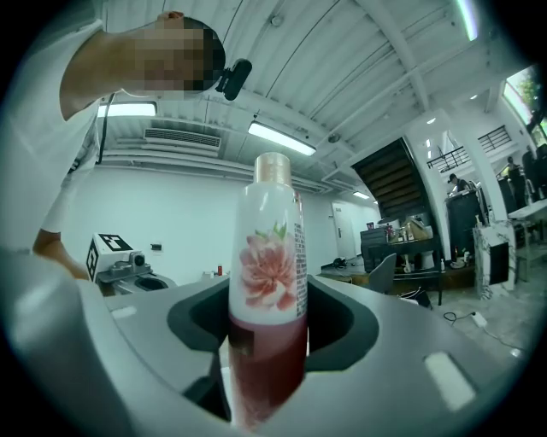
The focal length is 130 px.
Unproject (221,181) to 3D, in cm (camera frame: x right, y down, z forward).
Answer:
(-111.3, -71.1, 258.0)

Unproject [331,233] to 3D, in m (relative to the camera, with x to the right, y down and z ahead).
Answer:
(1.761, 0.579, 3.775)

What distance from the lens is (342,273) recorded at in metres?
2.570

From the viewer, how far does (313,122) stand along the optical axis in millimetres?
1771

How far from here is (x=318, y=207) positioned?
377.6 cm

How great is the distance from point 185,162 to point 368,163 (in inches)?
158.85

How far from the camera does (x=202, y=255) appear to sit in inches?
81.27

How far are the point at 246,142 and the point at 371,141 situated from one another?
257.9 cm

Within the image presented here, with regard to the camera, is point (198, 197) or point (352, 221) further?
point (352, 221)

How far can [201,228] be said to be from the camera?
2.177 meters

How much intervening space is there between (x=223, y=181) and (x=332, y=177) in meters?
2.842

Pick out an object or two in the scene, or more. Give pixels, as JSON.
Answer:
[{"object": "bottle", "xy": [267, 247]}]

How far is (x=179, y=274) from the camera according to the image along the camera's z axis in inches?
70.86

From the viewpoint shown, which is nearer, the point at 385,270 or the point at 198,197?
the point at 385,270

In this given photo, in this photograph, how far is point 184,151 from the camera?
5.900ft

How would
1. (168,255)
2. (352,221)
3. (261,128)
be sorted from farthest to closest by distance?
(352,221)
(168,255)
(261,128)

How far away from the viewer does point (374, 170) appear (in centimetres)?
270.8

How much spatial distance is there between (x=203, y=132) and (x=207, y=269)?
7.867 feet
